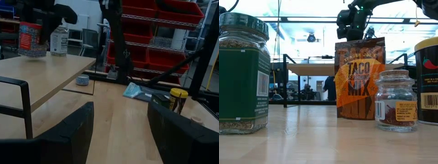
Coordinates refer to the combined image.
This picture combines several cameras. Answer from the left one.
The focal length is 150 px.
Of the point at column 105, row 109 and the tin @ column 29, row 38, the shallower in depth is the tin @ column 29, row 38.
The depth of the point at column 25, row 115 is 0.164 meters.
The z-distance from the camera to the point at column 65, row 60 is 0.448 meters.
Between the point at column 98, row 141 and the point at column 75, row 138, the one lying at greater depth is the point at column 98, row 141.
The point at column 160, row 65 lies at roughly 1.892 meters from the camera.
The photo places the point at column 107, row 154 at a depth of 0.302 meters.
